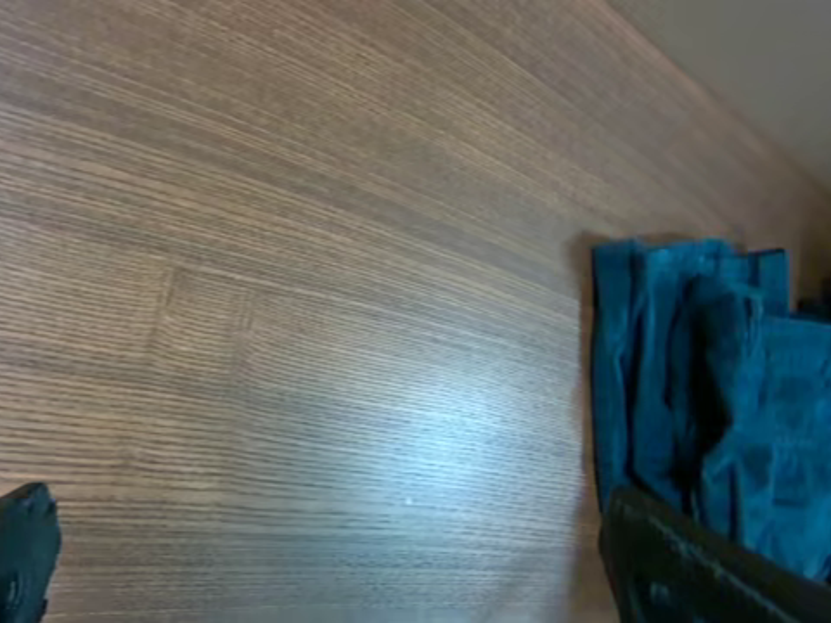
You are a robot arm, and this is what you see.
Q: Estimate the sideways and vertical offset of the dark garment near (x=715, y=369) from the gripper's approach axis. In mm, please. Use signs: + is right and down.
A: [259, 128]
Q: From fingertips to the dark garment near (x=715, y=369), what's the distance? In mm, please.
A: 383
